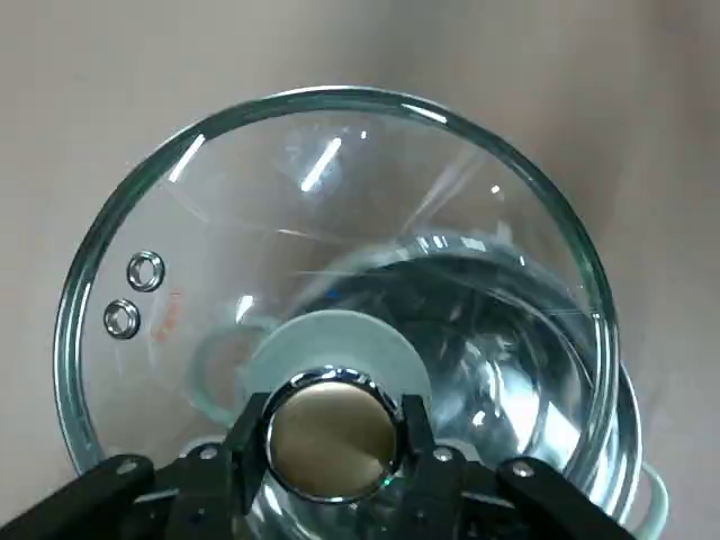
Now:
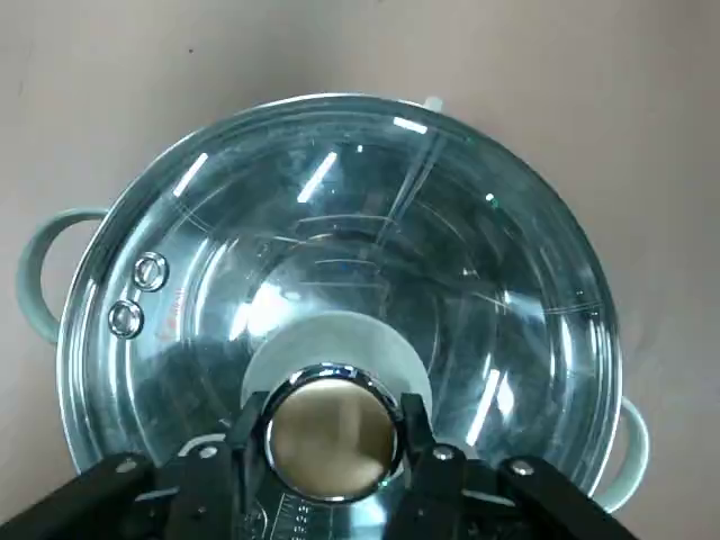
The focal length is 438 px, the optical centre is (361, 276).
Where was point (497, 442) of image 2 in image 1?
hidden
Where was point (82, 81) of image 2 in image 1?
hidden
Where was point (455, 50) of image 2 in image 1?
hidden
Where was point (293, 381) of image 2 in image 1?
moved
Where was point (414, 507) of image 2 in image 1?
on the gripper
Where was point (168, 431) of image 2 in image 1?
hidden
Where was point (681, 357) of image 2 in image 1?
[687, 407]
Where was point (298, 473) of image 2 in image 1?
moved
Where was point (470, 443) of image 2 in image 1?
hidden
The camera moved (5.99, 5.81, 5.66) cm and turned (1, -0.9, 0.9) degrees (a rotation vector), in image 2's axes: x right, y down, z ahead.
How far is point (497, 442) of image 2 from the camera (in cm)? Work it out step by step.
Same point in image 1: hidden, so can't triangulate
Depth ≈ 19.5 cm
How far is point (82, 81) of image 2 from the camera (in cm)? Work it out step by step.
Same point in image 1: hidden, so can't triangulate
Depth ≈ 31.7 cm
